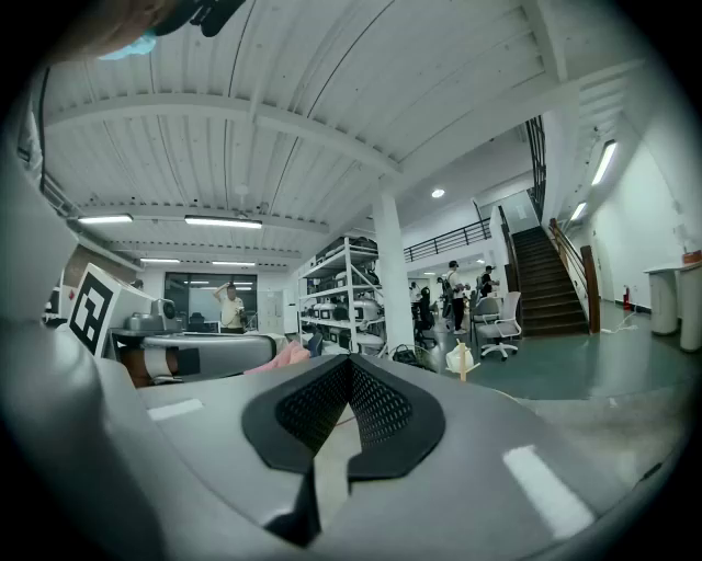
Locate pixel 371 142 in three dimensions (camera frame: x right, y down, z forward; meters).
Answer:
(0.206, -1.410, 1.471)

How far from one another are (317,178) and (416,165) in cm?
123.0

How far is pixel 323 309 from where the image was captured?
2401 mm

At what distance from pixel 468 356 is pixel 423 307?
257.5cm

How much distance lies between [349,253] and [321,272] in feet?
3.840

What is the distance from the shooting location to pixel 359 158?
1.494m

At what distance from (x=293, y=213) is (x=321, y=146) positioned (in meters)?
1.480

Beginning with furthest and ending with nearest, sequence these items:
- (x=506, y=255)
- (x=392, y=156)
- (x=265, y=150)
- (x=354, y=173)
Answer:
(x=506, y=255) > (x=354, y=173) > (x=392, y=156) > (x=265, y=150)

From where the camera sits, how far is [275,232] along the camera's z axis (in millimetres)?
3472

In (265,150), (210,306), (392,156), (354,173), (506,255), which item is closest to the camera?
(265,150)

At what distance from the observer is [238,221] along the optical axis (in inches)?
82.01

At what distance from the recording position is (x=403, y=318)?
1817 millimetres

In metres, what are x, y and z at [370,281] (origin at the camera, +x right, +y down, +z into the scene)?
(0.223, 0.060, 1.987)

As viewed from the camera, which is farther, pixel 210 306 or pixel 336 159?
pixel 210 306

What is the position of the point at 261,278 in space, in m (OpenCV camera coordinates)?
(-2.986, 0.092, 5.097)

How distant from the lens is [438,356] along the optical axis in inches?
87.03

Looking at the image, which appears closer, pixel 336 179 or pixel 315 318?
pixel 336 179

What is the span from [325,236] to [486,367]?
3458mm

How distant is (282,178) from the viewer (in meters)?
1.873

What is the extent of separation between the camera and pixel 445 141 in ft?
4.112

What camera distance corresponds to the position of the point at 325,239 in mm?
3456

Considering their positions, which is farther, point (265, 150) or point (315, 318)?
point (315, 318)

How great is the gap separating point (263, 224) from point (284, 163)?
128.4 centimetres
